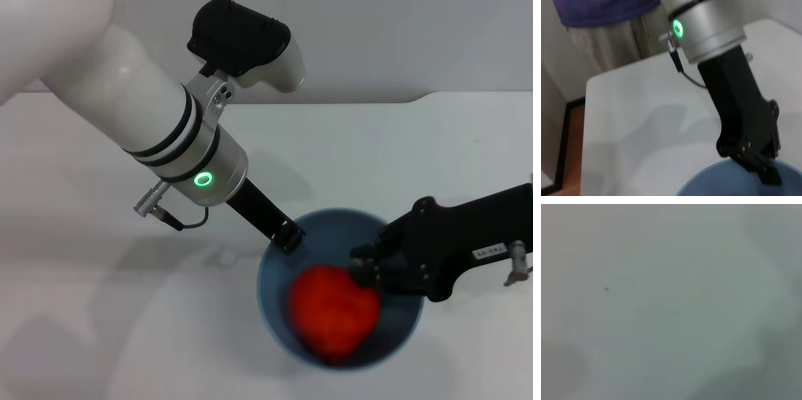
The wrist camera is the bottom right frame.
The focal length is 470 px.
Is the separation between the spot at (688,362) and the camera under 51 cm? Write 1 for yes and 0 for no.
1
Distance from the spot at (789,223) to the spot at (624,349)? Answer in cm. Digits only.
16.8
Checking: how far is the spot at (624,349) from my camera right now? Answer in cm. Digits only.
29.4
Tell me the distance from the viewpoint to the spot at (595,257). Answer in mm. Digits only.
321
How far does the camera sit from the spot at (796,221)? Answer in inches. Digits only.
14.6
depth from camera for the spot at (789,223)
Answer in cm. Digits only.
36.9
